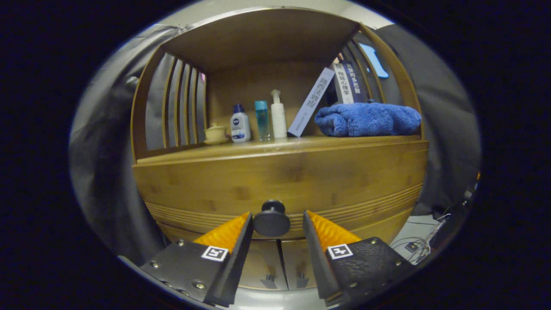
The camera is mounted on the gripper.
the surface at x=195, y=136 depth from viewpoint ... 413 millimetres.
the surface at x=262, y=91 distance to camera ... 477 millimetres.
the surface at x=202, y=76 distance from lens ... 421 millimetres.
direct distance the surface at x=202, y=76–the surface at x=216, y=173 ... 550 millimetres.
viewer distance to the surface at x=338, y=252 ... 62 millimetres.
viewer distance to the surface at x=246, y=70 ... 456 millimetres.
